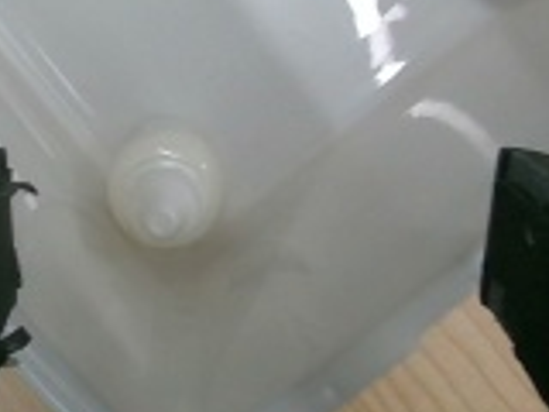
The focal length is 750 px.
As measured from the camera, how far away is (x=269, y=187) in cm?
24.4

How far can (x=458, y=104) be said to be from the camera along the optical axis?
227mm

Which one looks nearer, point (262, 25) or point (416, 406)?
point (262, 25)

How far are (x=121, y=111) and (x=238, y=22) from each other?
47 millimetres

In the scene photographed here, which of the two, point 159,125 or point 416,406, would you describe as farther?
point 416,406

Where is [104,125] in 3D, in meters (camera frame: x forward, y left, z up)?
(0.235, 0.055, 0.026)

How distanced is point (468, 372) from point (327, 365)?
0.506 ft

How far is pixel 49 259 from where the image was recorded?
0.788 ft

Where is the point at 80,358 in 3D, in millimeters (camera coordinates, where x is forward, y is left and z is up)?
(119, 31, -25)

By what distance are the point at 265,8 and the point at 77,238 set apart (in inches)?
3.79

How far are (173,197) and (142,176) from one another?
0.012 meters

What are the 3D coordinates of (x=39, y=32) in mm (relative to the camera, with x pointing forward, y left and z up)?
(227, 75, 55)

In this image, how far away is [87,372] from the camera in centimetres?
12.0

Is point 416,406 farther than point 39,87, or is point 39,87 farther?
point 416,406

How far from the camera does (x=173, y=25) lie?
0.233 meters

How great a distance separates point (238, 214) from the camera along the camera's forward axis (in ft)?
0.799

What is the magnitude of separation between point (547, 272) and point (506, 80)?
0.476 ft

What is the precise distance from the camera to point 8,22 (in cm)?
22.6

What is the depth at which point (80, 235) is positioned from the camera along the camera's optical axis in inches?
9.47

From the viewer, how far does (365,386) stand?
0.125m

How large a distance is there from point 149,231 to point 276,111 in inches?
2.22
